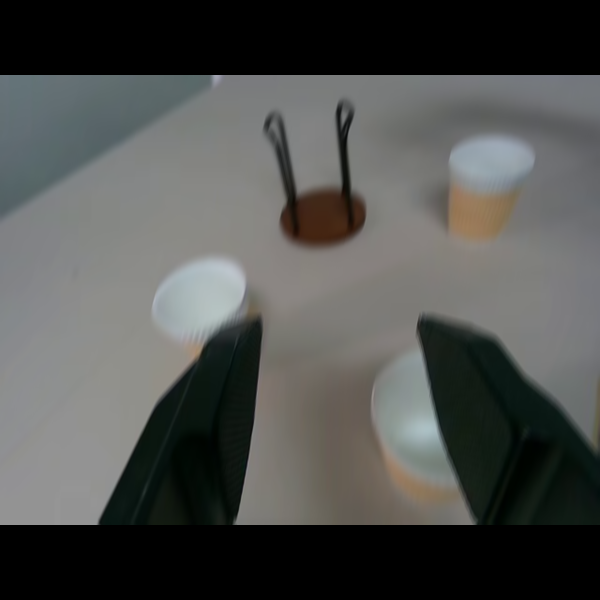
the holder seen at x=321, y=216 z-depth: 423 mm
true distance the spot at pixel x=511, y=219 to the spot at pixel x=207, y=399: 407 mm
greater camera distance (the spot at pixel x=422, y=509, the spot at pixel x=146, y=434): The spot at pixel x=422, y=509
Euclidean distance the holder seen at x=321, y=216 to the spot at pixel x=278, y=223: 53 mm
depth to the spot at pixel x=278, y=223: 443 mm
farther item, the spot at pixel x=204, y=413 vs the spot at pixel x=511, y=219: The spot at pixel x=511, y=219
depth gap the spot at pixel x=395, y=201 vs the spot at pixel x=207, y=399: 367 mm
